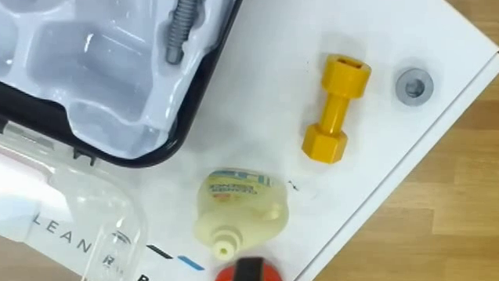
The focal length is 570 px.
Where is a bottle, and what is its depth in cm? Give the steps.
Location: (240, 195)
Endpoints: (198, 211), (287, 221)
Span in pixels = sqrt((287 - 198)^2 + (221 - 211)^2) = 90 px
Physical span ≈ 5.7 cm
Depth = focal length * physical span / span in pixels = 570 * 5.7 / 90 = 36.1 cm
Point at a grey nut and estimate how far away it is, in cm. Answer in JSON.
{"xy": [414, 85], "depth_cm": 38.0}
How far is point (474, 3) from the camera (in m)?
0.463
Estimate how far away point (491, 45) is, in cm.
37.0
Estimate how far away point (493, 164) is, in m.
0.524
